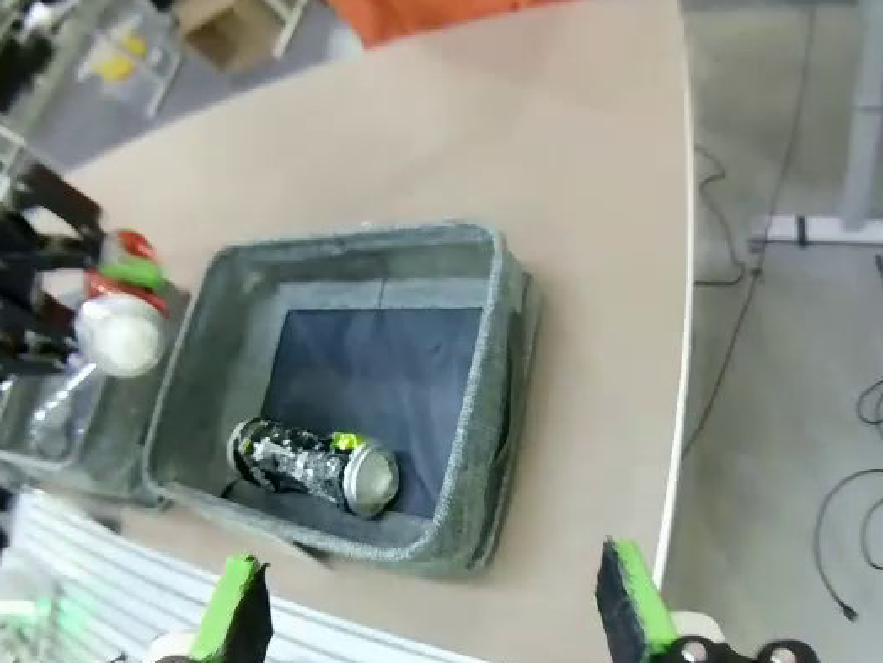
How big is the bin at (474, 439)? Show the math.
Actual size ~ 23.0 cm
Edges: (310, 545), (379, 231)
Apparent size = sqrt((379 - 310)**2 + (545 - 231)**2) = 321 px
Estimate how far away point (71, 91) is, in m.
4.012
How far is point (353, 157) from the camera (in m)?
0.599
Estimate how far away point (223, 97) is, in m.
2.568
